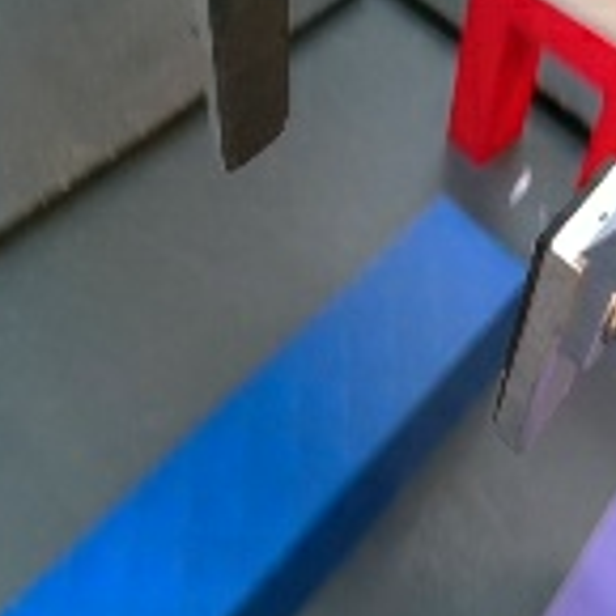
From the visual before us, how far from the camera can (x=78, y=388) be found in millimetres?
229

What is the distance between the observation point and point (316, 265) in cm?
25.9

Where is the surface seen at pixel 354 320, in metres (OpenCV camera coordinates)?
(0.014, 0.003, 0.197)

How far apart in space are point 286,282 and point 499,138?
0.352ft

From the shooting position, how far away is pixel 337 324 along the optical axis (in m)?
0.197

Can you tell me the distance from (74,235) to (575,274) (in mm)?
207

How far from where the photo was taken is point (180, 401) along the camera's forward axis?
0.227 m

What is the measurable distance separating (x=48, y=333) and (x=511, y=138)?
0.658 feet

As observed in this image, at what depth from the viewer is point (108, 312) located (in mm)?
247

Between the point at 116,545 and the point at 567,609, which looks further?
the point at 116,545

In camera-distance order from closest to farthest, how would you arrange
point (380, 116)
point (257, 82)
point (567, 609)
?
point (567, 609), point (257, 82), point (380, 116)

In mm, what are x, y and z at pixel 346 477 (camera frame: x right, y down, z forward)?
(10, 33, 171)

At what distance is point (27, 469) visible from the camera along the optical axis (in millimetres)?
213

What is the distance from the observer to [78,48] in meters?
0.271

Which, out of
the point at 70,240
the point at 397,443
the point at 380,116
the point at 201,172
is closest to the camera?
the point at 397,443

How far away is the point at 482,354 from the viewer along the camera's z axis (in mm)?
207

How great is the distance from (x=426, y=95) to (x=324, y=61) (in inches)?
1.98

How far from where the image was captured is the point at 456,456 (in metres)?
0.217

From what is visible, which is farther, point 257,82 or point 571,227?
point 257,82

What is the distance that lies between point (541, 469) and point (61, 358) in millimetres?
167

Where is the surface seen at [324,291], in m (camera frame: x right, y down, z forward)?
(0.007, -0.004, 0.253)

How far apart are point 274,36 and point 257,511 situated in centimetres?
8.4

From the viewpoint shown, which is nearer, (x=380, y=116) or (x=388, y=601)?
(x=388, y=601)
